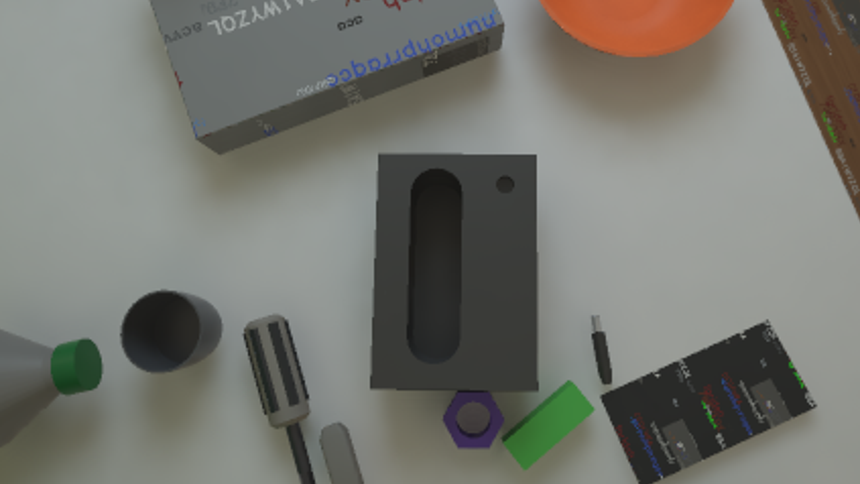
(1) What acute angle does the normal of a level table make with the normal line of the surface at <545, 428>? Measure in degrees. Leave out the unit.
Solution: 0
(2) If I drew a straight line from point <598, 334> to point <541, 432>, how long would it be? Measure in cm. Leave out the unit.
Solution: 6.8
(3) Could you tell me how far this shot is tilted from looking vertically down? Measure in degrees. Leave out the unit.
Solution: 7
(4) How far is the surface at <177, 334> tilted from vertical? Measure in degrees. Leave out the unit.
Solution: 90
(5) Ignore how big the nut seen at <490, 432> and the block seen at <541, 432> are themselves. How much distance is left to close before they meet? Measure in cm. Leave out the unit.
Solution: 0.5
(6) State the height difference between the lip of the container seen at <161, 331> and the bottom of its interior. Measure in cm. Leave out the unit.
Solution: 3.6
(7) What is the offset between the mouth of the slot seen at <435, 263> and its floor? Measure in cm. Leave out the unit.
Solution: 5.0
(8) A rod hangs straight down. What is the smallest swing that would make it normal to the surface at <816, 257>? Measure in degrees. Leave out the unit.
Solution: 0
